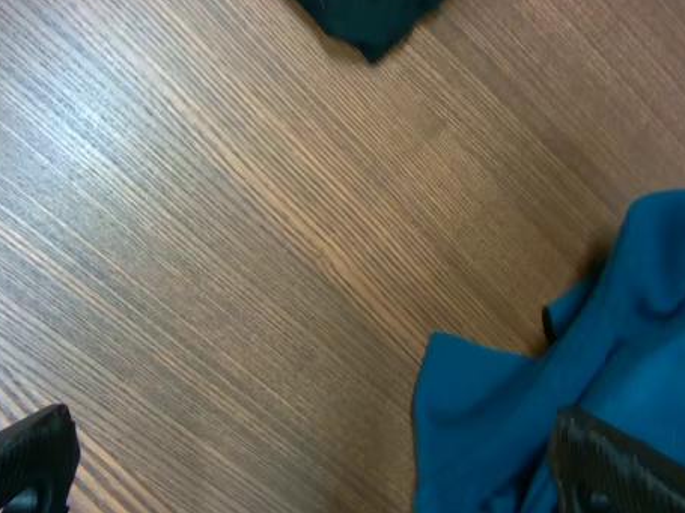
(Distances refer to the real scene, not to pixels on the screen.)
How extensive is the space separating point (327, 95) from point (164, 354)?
14.3cm

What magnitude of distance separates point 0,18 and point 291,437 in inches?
8.71

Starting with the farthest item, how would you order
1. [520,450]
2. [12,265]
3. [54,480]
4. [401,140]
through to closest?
[401,140]
[520,450]
[12,265]
[54,480]

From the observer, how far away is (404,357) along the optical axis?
24.2 centimetres

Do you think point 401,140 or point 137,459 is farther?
point 401,140

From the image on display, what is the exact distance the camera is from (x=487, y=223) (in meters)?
0.26

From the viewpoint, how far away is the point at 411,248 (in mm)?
247

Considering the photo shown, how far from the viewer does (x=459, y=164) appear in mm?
257

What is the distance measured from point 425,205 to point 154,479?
17.9 centimetres

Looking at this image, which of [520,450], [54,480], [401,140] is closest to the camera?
[54,480]

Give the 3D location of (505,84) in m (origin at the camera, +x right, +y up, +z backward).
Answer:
(0.088, 0.093, -0.268)

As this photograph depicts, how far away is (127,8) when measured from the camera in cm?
21.2

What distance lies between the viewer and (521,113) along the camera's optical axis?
270mm

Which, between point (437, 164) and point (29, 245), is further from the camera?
point (437, 164)

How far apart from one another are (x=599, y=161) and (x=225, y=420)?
246 millimetres

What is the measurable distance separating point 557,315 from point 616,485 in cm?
20.3

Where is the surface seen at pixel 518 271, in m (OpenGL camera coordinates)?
(0.093, -0.008, -0.264)

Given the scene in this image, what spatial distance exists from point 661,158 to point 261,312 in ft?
0.83

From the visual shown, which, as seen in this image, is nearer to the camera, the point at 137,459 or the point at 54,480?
the point at 54,480

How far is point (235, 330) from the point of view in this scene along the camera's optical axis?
0.22 metres

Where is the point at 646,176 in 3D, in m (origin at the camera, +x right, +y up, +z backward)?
(0.178, 0.047, -0.293)

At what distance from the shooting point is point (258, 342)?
0.22 meters

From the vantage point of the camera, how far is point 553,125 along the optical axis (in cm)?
27.6
